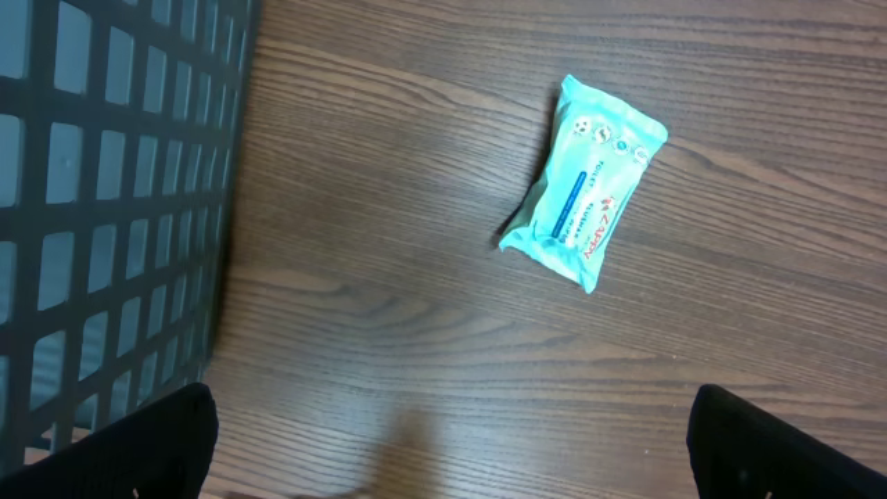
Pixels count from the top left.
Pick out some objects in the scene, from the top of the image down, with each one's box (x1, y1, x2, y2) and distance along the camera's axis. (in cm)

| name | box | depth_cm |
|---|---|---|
| gray plastic basket | [0, 0, 259, 475] | 17.2 |
| light blue plastic packet | [499, 75, 668, 294] | 30.2 |

